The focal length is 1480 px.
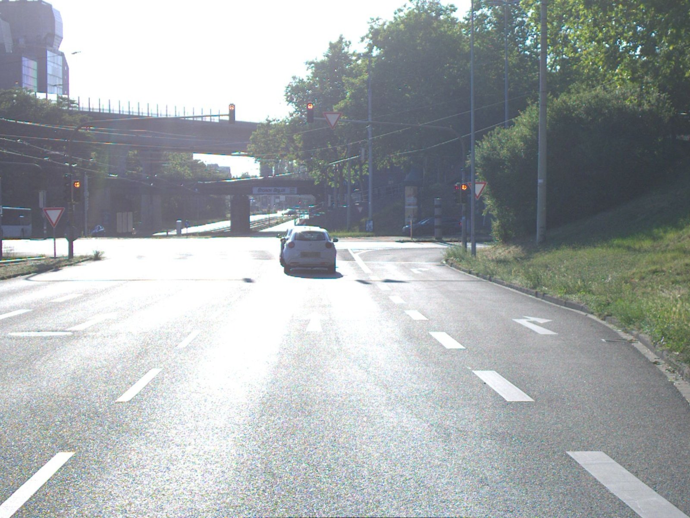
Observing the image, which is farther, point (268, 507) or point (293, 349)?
point (293, 349)

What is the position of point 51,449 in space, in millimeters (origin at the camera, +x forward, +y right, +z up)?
(10123, -2004, -1289)

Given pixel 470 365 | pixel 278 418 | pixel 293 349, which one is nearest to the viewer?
pixel 278 418

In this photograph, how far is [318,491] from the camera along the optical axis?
8.54 m

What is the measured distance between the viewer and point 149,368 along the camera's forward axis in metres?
15.8

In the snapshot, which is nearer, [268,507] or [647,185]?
[268,507]

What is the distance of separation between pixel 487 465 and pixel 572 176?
173ft

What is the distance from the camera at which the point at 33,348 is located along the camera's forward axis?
18.4 metres

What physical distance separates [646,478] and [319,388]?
5.30 m

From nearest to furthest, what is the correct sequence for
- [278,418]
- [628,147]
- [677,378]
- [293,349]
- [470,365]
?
1. [278,418]
2. [677,378]
3. [470,365]
4. [293,349]
5. [628,147]

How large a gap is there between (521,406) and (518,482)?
3857 millimetres

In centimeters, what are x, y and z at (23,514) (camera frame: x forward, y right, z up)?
(785, -171, -135)

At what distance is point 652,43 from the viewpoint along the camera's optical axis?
44512 mm

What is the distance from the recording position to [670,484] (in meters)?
8.83

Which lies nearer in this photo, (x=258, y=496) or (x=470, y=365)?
(x=258, y=496)

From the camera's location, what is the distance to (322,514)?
7.89 metres

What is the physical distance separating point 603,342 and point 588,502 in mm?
11754

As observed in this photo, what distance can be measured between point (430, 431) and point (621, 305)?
1695cm

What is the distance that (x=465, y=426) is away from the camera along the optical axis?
11250mm

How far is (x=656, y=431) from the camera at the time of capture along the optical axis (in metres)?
11.1

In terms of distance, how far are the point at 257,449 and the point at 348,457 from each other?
720 millimetres

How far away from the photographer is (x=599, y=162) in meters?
60.8

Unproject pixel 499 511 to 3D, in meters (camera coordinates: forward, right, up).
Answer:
(8.06, 0.84, -1.37)
